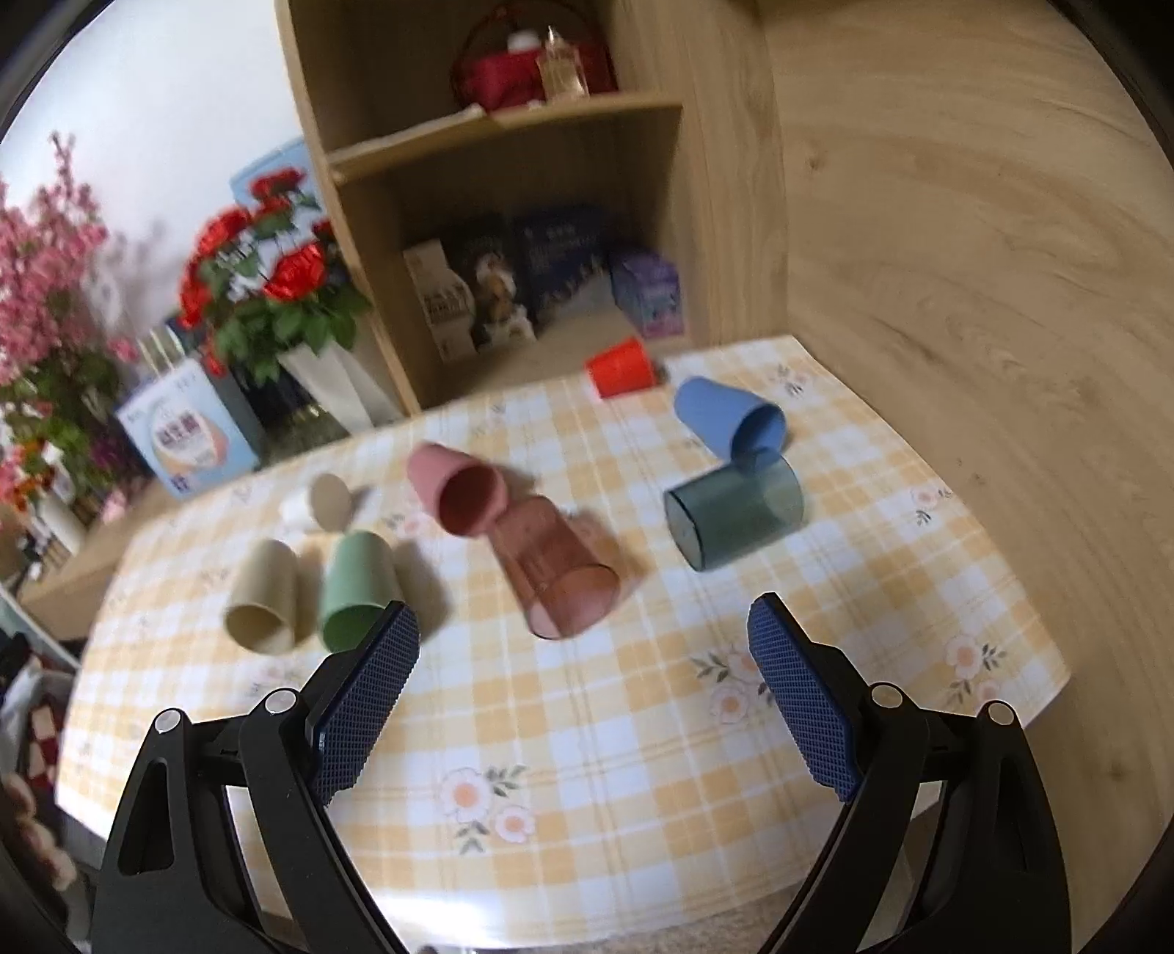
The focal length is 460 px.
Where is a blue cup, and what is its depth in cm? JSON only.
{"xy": [731, 422], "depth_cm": 37.1}
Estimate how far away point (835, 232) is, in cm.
40.0
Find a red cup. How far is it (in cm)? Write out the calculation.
Pixel: (625, 369)
Endpoints: (596, 385), (649, 359)
Size in the image = sqrt((649 - 596)^2 + (385 - 359)^2) = 59 px
Physical size ≈ 6.9 cm
Depth = focal length * physical size / size in the image = 460 * 6.9 / 59 = 53.8 cm
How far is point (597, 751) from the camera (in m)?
0.251
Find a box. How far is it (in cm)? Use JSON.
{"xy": [646, 282], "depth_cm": 62.3}
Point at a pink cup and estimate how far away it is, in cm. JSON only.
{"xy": [462, 492], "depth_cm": 42.9}
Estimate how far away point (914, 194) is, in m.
0.257
